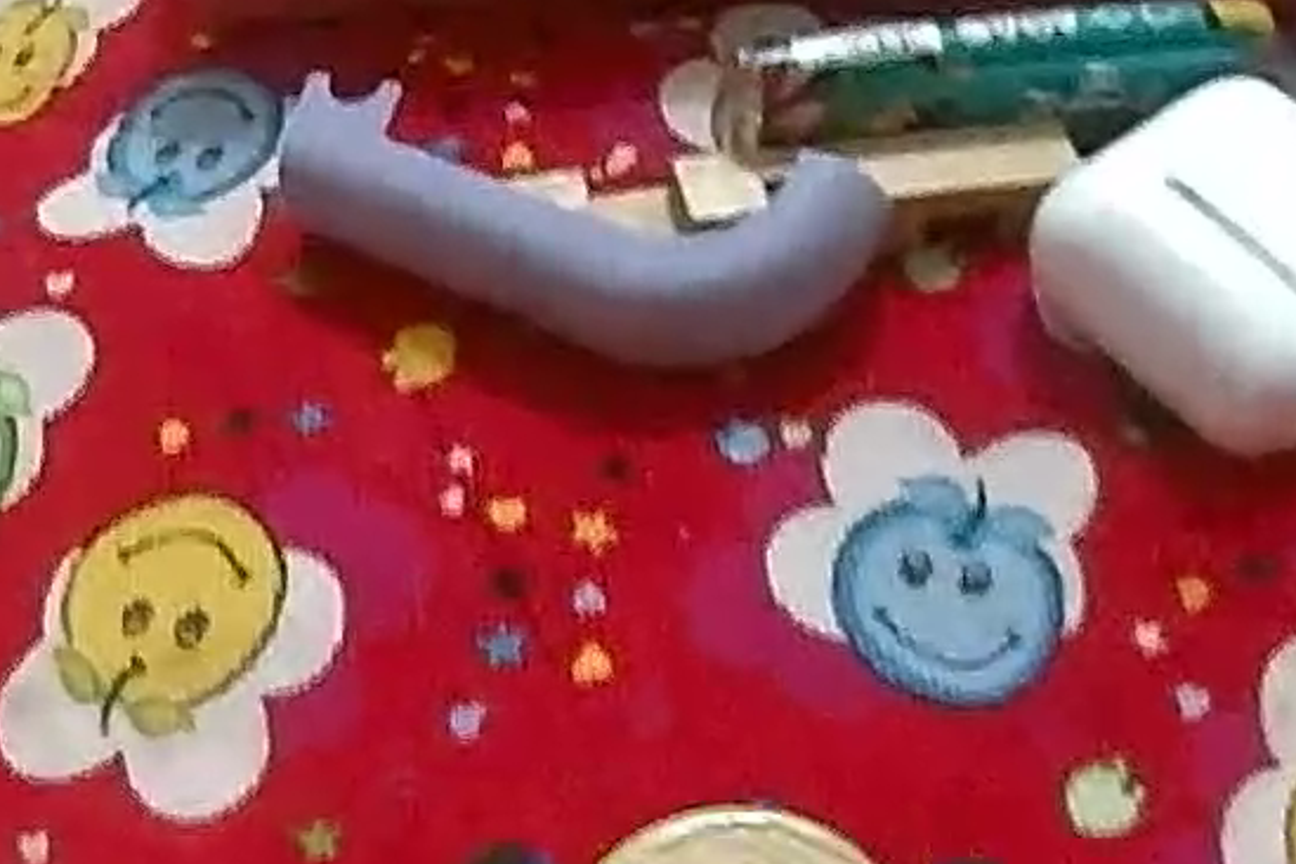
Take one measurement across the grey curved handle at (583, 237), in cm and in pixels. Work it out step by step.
Physical size ~ 7.2 cm
Edge pixels: (279, 187), (856, 283)
Size in the image = sqrt((856 - 279)**2 + (283 - 187)**2) = 585 px
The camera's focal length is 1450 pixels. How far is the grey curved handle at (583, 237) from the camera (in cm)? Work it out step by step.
Distance from the camera = focal length * physical size / size in the image = 1450 * 7.2 / 585 = 17.8 cm
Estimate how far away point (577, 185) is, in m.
0.174
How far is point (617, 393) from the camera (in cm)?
17.2
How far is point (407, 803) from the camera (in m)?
0.145
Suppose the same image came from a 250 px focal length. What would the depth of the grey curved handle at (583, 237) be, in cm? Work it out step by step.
Distance from the camera = focal length * physical size / size in the image = 250 * 7.2 / 585 = 3.1 cm
